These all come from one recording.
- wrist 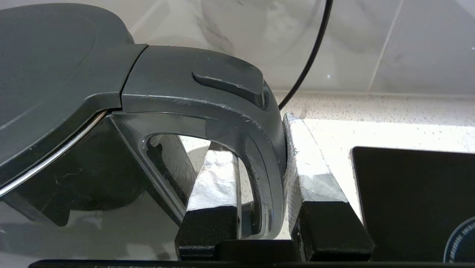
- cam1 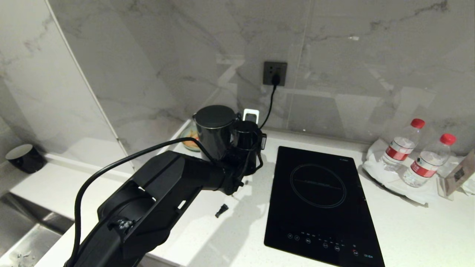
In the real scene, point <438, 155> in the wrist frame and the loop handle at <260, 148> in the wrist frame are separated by 34.1 cm, point to point.
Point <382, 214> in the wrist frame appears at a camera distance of 27.4 cm.
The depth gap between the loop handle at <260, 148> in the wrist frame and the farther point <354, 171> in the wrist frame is 22.2 cm.
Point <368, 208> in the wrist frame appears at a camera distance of 28.0 cm.
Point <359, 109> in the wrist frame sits 36.4 cm from the camera.
